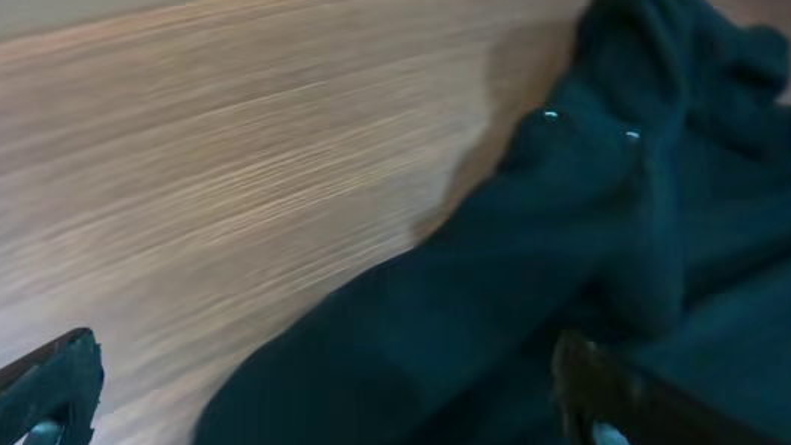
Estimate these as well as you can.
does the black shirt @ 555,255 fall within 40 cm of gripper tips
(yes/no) Yes
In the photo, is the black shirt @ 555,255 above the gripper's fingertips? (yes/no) Yes
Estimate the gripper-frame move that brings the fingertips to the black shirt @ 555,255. Right 11.3 cm, down 6.8 cm, forward 13.1 cm
